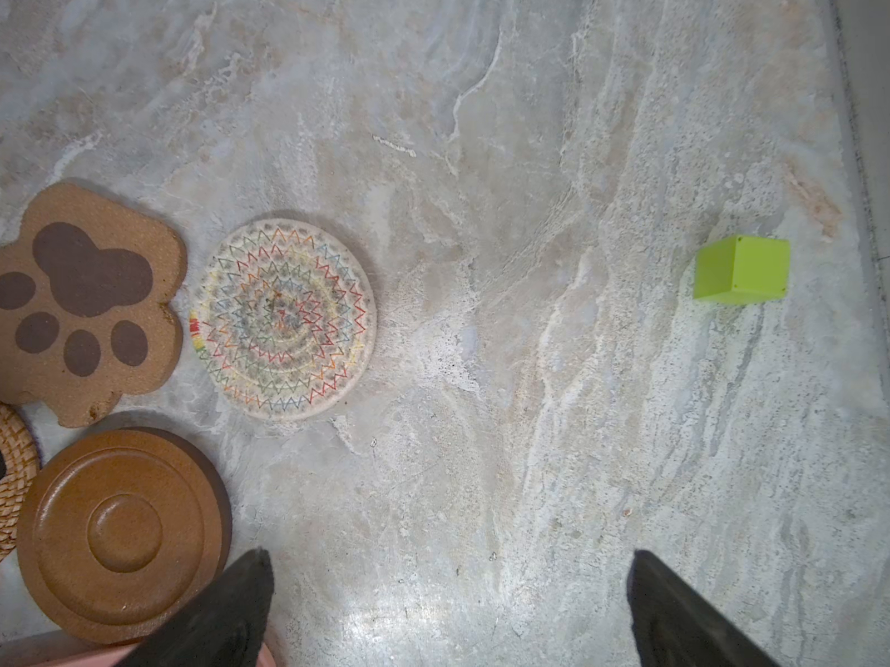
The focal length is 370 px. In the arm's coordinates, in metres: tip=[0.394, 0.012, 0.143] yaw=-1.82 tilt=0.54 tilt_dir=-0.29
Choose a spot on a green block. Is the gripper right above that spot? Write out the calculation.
Green block: at (743, 265)
Where the gripper would land: (439, 460)
Gap right in the image ≈ 0.163 m
Gap up in the image ≈ 0.104 m
Image right, in the arm's axes = (cos(yaw), sin(yaw)) = (cos(-1.82), sin(-1.82)) = (-0.247, -0.969)
Image up, in the arm's axes = (-sin(yaw), cos(yaw)) = (0.969, -0.247)
Move = gap right × image right + gap up × image up = 0.163 × (-0.247, -0.969) + 0.104 × (0.969, -0.247) = (0.061, -0.184) m
Target = tip + move = (0.394, 0.012) + (0.061, -0.184) = (0.455, -0.172) m
Distance to move = √(0.061² + (-0.184)²) = 0.194 m
Lined up (within 0.02 m)? 0.194 ≥ 0.02, so no
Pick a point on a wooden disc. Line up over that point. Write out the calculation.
Wooden disc: at (123, 522)
Where the gripper would land: (439, 460)
Gap right in the image ≈ -0.181 m
Gap up in the image ≈ -0.034 m
Image right, in the arm's axes = (cos(yaw), sin(yaw)) = (cos(-1.82), sin(-1.82)) = (-0.247, -0.969)
Image up, in the arm's axes = (-sin(yaw), cos(yaw)) = (0.969, -0.247)
Move = gap right × image right + gap up × image up = -0.181 × (-0.247, -0.969) + (-0.034) × (0.969, -0.247) = (0.012, 0.184) m
Target = tip + move = (0.394, 0.012) + (0.012, 0.184) = (0.406, 0.196) m
Distance to move = √(0.012² + 0.184²) = 0.184 m
Lined up to begin with (within 0.02 m)? 0.184 ≥ 0.02, so no
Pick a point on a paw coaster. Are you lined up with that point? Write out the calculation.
Paw coaster: at (68, 295)
Where the gripper would land: (439, 460)
Gap right in the image ≈ -0.215 m
Gap up in the image ≈ 0.088 m
Image right, in the arm's axes = (cos(yaw), sin(yaw)) = (cos(-1.82), sin(-1.82)) = (-0.247, -0.969)
Image up, in the arm's axes = (-sin(yaw), cos(yaw)) = (0.969, -0.247)
Move = gap right × image right + gap up × image up = -0.215 × (-0.247, -0.969) + 0.088 × (0.969, -0.247) = (0.138, 0.187) m
Target = tip + move = (0.394, 0.012) + (0.138, 0.187) = (0.532, 0.199) m
Distance to move = √(0.138² + 0.187²) = 0.232 m
Lined up (within 0.02 m)? 0.232 ≥ 0.02, so no
